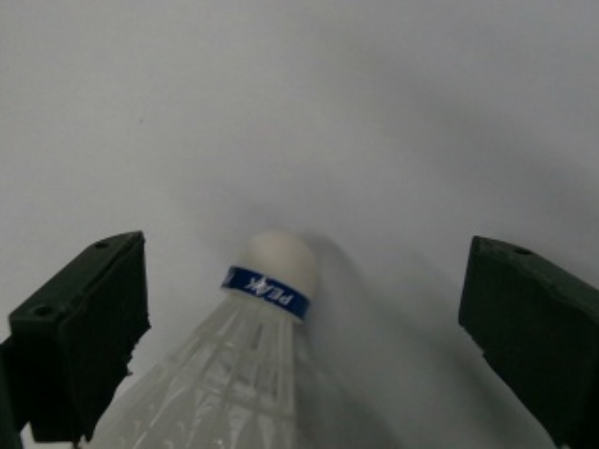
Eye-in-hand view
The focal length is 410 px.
pixel of the white feather shuttlecock - 261,328
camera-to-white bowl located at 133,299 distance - not in the image
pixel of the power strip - no power strip visible
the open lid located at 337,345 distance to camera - no open lid visible
